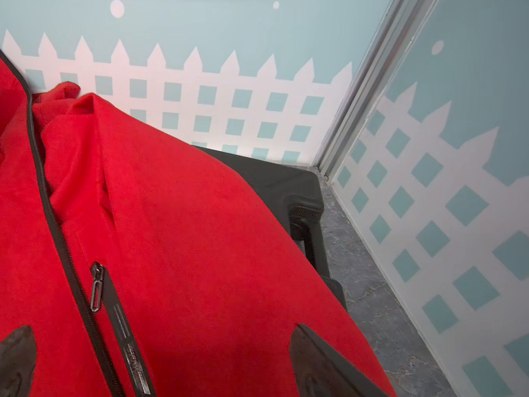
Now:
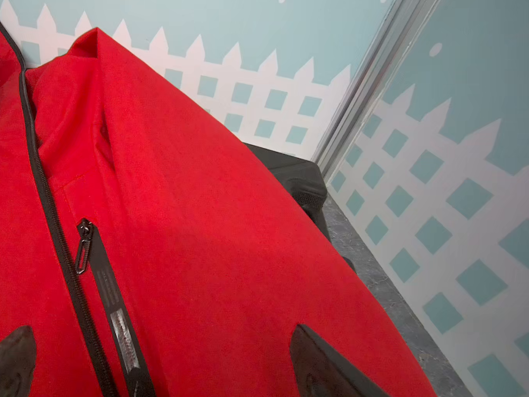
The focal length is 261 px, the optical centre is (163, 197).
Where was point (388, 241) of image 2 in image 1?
[391, 240]
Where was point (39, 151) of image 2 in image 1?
[51, 200]
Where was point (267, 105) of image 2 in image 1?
[268, 107]
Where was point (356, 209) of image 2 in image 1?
[360, 206]
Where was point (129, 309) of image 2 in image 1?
[137, 341]
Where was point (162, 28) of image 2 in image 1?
[159, 44]
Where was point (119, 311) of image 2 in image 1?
[131, 344]
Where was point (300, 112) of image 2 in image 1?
[302, 111]
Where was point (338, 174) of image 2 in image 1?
[344, 170]
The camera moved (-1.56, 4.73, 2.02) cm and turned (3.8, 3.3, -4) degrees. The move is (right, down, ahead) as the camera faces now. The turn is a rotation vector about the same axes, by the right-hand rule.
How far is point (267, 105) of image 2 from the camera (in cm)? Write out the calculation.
Same point in image 1: (268, 107)
Lens distortion: small, but non-square pixels can throw off triangulation
Estimated depth ≈ 46.6 cm
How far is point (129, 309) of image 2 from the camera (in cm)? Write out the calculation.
Same point in image 1: (137, 341)
Lens distortion: small, but non-square pixels can throw off triangulation
Estimated depth ≈ 17.8 cm
